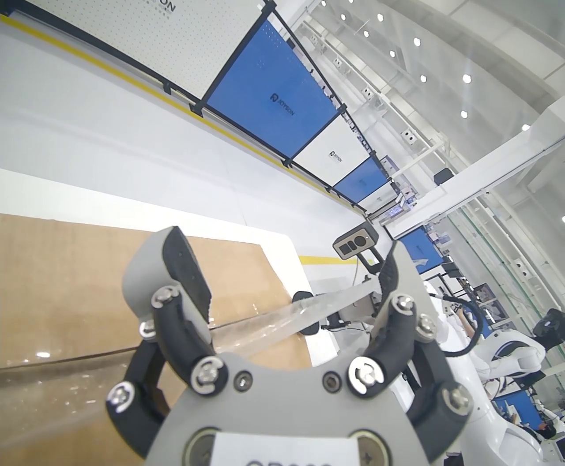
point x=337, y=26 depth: 5.37 metres
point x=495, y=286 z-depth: 5.18 metres
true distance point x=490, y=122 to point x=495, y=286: 4.08 metres
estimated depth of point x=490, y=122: 4.32 metres
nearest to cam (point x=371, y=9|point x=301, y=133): point x=301, y=133
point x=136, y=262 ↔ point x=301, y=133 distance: 3.19 metres
